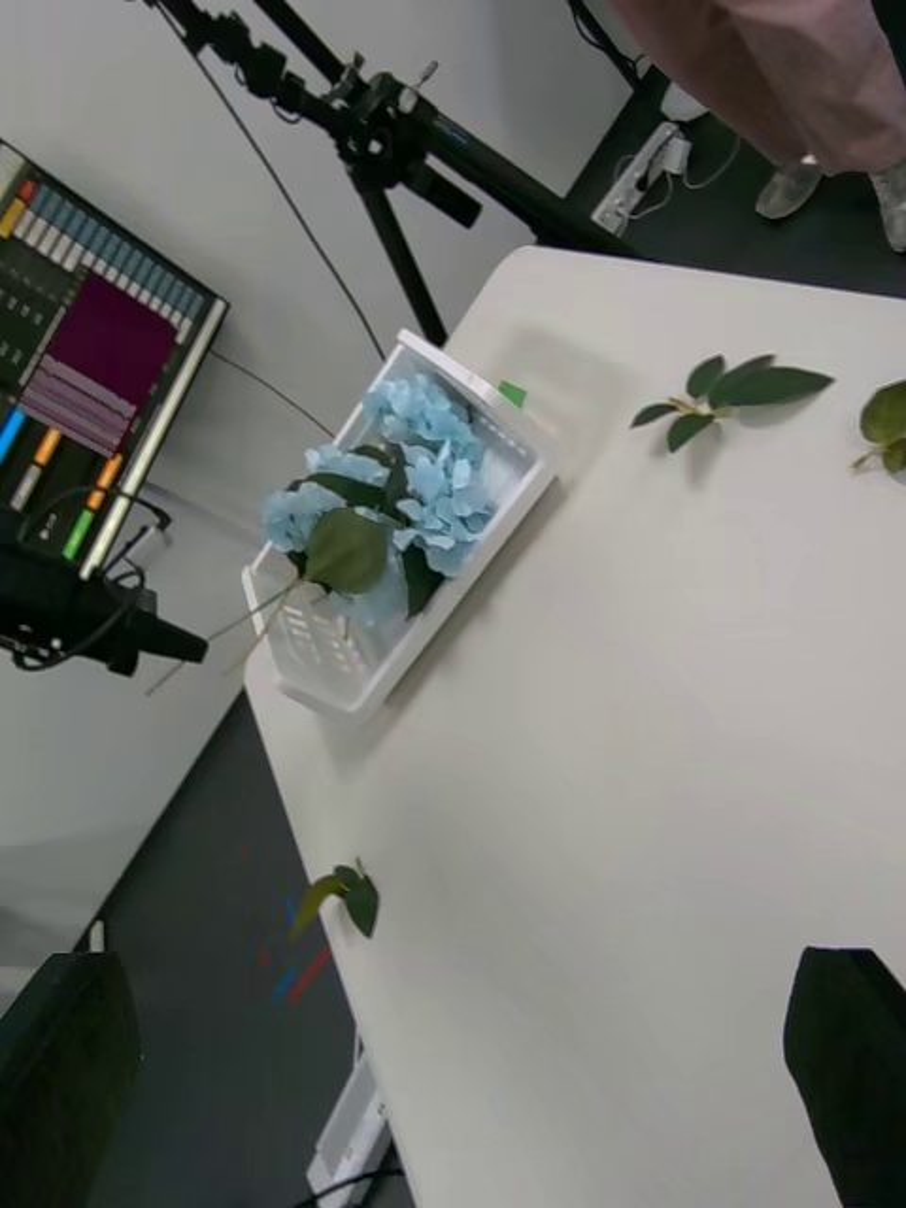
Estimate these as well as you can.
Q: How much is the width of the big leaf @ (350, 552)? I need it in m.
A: Probably around 0.08 m.
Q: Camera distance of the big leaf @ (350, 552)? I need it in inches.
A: Maybe 28 in.
